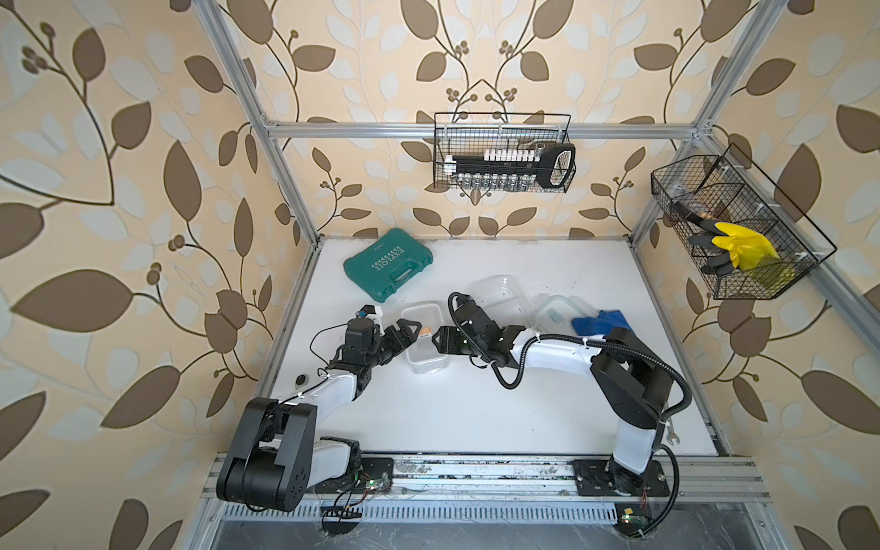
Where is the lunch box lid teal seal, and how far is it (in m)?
(557, 311), 1.027 m
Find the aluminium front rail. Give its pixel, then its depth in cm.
(414, 478), 76.3 cm
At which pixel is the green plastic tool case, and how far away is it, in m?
(381, 270), 1.076 m
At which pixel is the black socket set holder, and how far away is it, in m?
(498, 168), 0.864 m
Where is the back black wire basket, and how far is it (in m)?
(508, 152), 0.827 m
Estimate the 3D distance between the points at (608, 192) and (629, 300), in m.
0.36
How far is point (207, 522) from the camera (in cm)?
69.9
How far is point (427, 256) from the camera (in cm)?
111.9
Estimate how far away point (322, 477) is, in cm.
56.3
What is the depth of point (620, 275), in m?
1.13
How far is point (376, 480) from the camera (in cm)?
73.8
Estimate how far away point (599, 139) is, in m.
0.98
